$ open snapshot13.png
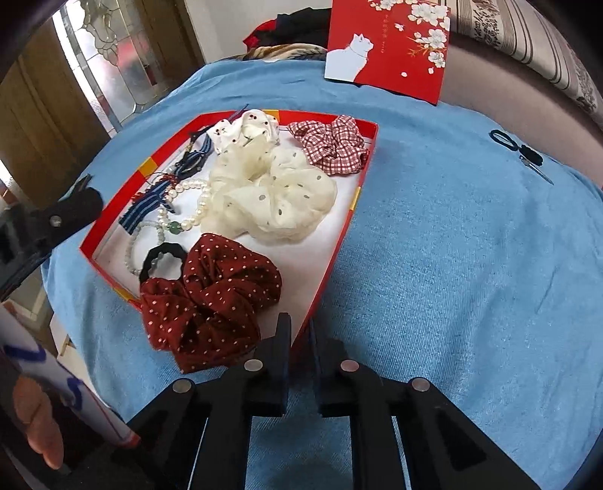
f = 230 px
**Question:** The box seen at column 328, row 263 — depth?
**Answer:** Its depth is about 15.3 centimeters.

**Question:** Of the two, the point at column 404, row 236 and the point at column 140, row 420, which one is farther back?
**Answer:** The more distant is the point at column 404, row 236.

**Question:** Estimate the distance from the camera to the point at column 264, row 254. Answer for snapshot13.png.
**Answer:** Roughly 16.6 centimeters.

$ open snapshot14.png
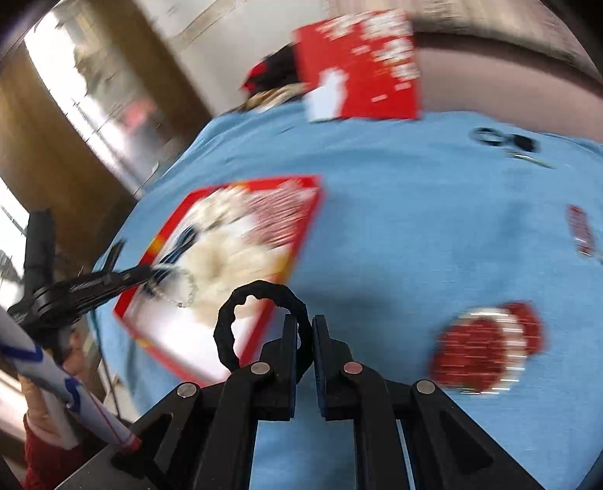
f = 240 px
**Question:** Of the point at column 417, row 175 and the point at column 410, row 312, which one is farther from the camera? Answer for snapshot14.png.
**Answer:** The point at column 417, row 175 is deeper.

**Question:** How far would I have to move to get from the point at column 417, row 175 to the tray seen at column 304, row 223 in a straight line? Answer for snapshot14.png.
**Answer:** Estimated: 15.2 centimeters.

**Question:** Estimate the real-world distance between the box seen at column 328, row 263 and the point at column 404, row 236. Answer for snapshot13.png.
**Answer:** I get 6.8 centimeters.

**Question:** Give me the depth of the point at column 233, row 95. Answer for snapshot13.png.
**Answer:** Its depth is about 35.9 centimeters.

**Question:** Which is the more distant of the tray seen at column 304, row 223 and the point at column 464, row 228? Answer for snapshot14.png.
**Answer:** That would be the tray seen at column 304, row 223.

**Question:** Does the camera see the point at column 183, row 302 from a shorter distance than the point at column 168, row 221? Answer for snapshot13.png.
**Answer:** yes

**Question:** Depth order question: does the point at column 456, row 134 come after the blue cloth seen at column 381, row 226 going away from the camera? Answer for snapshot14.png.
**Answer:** yes

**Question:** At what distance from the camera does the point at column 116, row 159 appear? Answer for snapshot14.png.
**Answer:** Approximately 74.1 centimeters.

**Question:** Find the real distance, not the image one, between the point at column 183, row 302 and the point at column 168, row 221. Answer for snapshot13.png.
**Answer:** The distance is about 11.6 centimeters.

